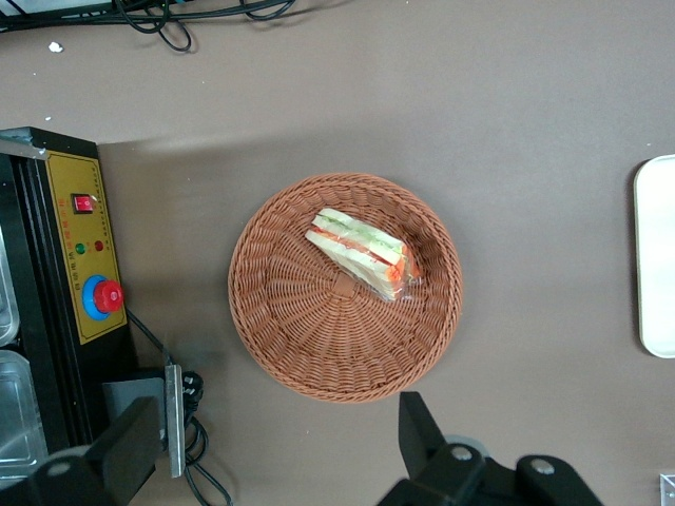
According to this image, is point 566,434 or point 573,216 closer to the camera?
point 573,216

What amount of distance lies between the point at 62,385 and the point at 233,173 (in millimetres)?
326

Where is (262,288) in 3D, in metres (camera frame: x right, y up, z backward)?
(-0.107, -0.041, -0.557)

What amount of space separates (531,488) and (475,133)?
0.508m

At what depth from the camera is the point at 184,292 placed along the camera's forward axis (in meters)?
0.585

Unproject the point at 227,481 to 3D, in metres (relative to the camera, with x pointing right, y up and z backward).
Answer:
(-0.172, -0.338, -0.617)

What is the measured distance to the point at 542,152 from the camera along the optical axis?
0.530 m

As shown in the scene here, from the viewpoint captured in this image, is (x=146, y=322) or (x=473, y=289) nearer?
(x=473, y=289)

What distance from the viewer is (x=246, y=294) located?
537mm

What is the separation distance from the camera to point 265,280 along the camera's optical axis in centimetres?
55.9

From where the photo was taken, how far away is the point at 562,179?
53.3 centimetres

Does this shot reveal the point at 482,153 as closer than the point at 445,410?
Yes

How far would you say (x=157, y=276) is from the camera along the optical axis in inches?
23.04

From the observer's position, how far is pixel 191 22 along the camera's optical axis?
0.541m

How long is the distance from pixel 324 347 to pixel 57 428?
32.5cm

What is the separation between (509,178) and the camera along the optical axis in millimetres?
537

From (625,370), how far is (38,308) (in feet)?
2.417
